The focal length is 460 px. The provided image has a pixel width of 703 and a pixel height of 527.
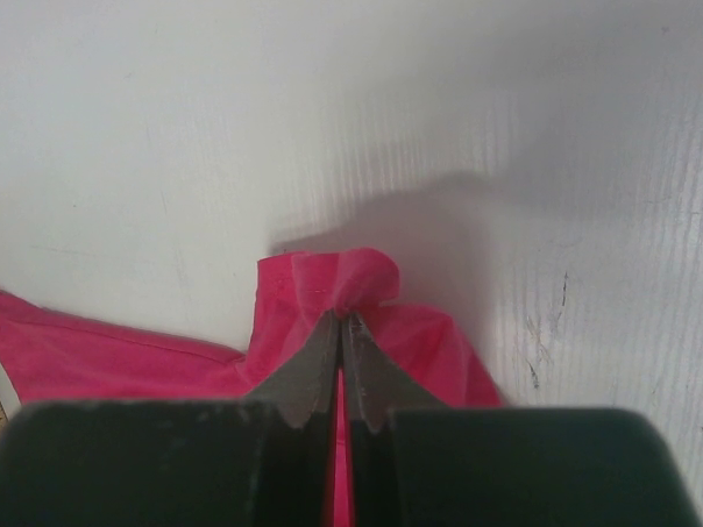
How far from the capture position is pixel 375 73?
7.38 inches

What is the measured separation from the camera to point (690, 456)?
176 mm

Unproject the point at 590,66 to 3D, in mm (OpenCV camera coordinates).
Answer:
(79, -65, 151)

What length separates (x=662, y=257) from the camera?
0.521ft

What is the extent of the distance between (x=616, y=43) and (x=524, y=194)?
5.6cm

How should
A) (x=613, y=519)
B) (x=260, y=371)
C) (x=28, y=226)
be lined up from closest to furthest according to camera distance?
(x=613, y=519) → (x=260, y=371) → (x=28, y=226)

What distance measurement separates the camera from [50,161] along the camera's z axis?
32.6cm

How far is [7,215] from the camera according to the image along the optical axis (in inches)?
15.22

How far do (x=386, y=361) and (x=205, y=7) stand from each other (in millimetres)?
203

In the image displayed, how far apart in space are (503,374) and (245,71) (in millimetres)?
186

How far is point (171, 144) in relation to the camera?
0.851ft

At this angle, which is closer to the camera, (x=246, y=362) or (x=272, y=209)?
(x=272, y=209)

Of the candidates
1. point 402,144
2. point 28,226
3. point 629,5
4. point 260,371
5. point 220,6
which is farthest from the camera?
point 28,226

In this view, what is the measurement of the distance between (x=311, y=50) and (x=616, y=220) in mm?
141

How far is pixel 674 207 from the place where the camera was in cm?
15.2

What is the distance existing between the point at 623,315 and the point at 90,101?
31.5 centimetres

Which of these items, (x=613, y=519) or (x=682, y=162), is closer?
(x=613, y=519)

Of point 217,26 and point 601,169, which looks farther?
point 217,26

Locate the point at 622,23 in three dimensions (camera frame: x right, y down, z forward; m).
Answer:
(0.085, -0.075, 0.143)

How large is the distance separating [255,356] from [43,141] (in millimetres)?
225

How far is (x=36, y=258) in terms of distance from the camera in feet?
1.27

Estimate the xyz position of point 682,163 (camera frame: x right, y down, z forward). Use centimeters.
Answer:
(10.7, -3.2, 14.7)

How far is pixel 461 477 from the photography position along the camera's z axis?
30 millimetres
